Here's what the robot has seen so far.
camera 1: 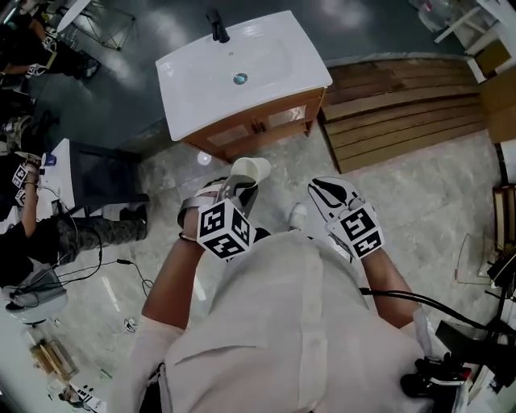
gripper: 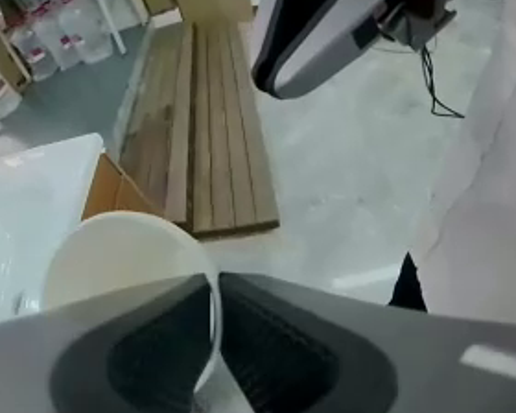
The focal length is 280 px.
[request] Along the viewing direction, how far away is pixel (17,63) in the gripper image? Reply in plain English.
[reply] Along the camera's viewing axis, pixel (17,63) in the gripper image is 1.50 meters out.
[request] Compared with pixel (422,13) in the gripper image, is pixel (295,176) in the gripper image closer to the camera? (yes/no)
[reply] No.
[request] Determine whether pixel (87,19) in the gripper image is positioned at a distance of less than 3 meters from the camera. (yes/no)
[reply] Yes.
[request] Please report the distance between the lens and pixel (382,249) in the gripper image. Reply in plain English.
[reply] Pixel (382,249) in the gripper image appears at a camera distance of 1.05 meters.
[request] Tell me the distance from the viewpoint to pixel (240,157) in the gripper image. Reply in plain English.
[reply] The distance between the lens and pixel (240,157) in the gripper image is 1.23 meters.
